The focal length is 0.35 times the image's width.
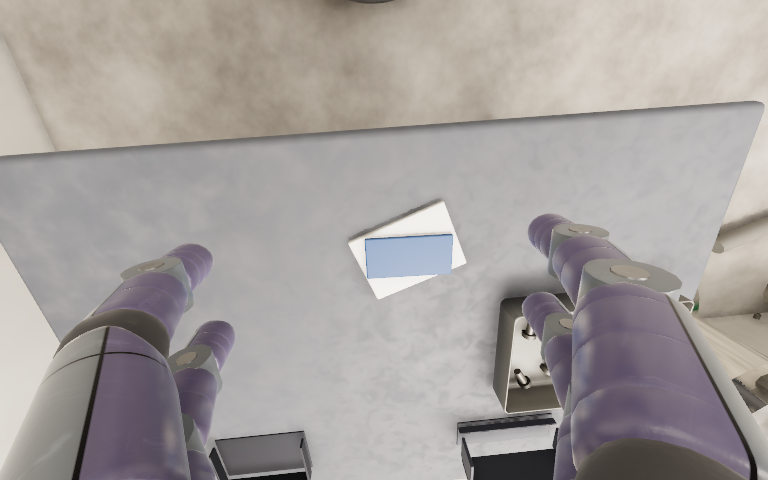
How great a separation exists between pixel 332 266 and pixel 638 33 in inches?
54.82

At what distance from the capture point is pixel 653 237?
0.42 metres

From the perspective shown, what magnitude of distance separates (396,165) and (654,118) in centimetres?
32.8

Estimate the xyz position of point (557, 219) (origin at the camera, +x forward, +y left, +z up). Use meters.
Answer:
(0.133, -0.079, 0.009)

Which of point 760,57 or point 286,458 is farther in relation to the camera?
point 760,57

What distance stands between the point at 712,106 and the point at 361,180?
453 mm

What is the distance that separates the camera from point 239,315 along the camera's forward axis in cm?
43.1

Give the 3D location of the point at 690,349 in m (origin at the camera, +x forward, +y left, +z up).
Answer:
(0.052, -0.055, -0.020)

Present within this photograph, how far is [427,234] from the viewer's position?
0.39 metres

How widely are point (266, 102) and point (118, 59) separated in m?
0.48

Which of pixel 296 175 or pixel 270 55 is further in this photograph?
pixel 270 55

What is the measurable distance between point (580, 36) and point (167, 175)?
1.33 metres

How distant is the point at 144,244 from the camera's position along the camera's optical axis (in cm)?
38.4

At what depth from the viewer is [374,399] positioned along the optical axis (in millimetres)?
508

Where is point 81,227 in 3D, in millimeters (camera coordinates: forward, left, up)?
(371, 387, 16)

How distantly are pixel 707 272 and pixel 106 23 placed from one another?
8.748 ft

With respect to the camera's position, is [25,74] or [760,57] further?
[760,57]

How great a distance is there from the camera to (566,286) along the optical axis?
9.8 cm

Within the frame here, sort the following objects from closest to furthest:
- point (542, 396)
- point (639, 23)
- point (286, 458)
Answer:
point (542, 396)
point (286, 458)
point (639, 23)

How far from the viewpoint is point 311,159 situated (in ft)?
1.17

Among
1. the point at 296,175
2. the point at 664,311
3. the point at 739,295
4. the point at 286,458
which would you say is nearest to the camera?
the point at 664,311

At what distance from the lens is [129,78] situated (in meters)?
0.99

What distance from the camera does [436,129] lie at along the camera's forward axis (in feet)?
1.16
